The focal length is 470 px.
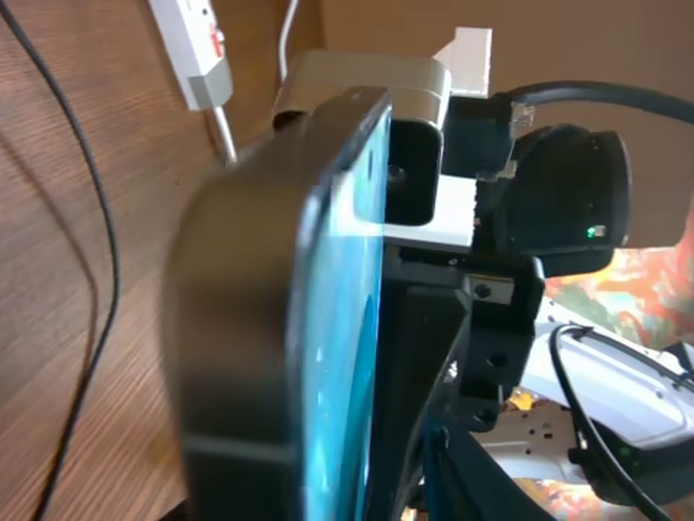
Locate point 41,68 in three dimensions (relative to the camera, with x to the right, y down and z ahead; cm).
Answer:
(-16.8, -10.6, 26.3)

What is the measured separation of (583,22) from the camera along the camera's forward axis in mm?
697

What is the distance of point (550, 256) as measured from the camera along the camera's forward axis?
0.223m

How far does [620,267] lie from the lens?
2.534 m

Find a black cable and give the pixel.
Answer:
(109, 229)

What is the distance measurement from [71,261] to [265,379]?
0.976 feet

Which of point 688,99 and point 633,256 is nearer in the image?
point 688,99

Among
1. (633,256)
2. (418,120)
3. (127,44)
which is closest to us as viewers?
(418,120)

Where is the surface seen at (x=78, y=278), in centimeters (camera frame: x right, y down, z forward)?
(-16.5, 1.1, 29.3)

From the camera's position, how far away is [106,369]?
1.043ft

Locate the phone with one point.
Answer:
[334, 333]

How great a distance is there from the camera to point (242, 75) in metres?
0.502

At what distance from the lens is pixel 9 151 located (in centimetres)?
24.7

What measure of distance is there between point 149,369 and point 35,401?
0.100m

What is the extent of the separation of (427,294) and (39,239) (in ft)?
0.766

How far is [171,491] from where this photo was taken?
0.393 meters

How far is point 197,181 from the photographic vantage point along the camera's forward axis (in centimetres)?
42.2

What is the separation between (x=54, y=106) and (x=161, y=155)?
100mm

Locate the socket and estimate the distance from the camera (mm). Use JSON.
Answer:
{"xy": [198, 42], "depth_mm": 375}

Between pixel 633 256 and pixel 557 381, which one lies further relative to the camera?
pixel 633 256
